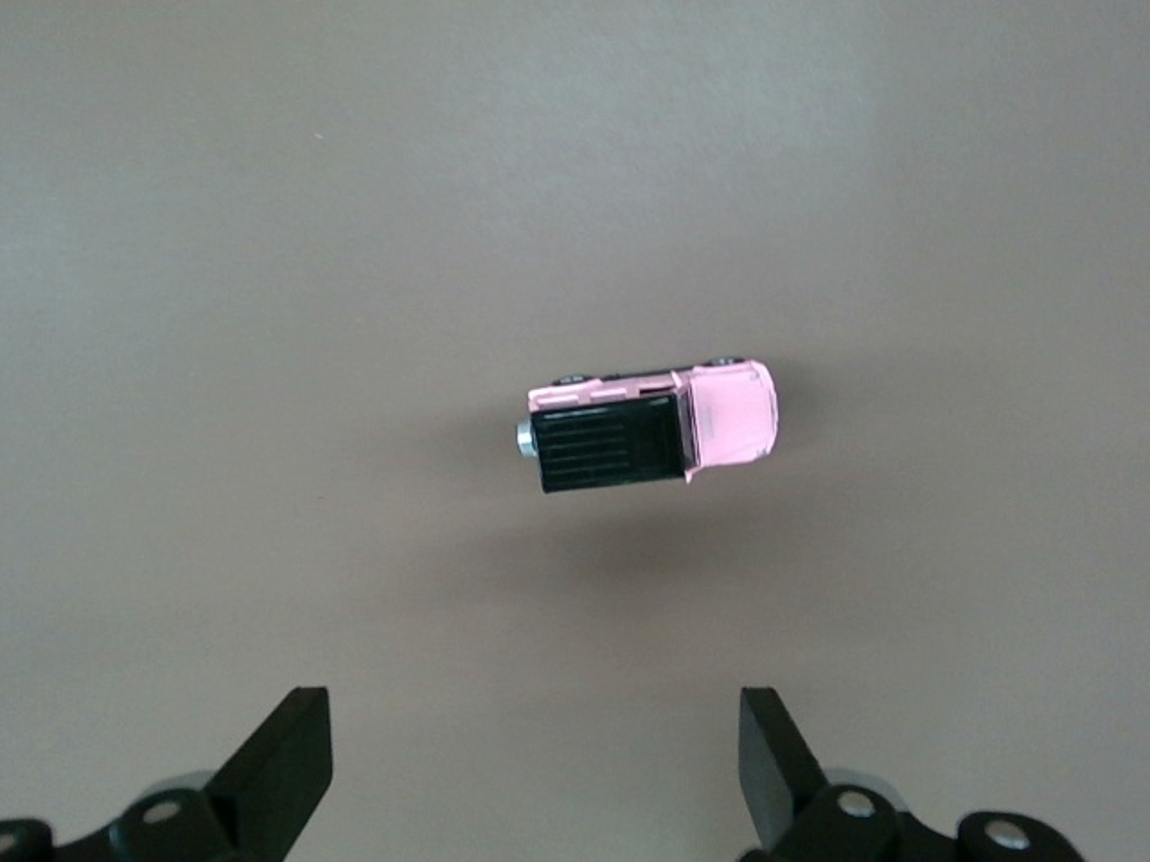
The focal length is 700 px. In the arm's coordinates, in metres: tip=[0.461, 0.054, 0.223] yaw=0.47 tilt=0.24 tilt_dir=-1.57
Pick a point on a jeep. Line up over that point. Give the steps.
Jeep: at (651, 430)
Going straight down, the gripper lands at: (600, 454)
Offset right in the image ≈ 0.024 m
Offset up in the image ≈ 0.012 m
Image right, in the arm's axes = (cos(yaw), sin(yaw)) = (cos(0.47), sin(0.47)) = (0.892, 0.453)
Image up, in the arm's axes = (-sin(yaw), cos(yaw)) = (-0.453, 0.892)
Move = offset right * image right + offset up * image up = 0.024 * (0.892, 0.453) + 0.012 * (-0.453, 0.892) = (0.016, 0.022) m
Goal = tip + move = (0.461, 0.054) + (0.016, 0.022) = (0.477, 0.076) m
Length of the move = sqrt(0.016^2 + 0.022^2) = 0.027 m
Lined up before the move (within 0.02 m)? 0.027 >= 0.02, so no
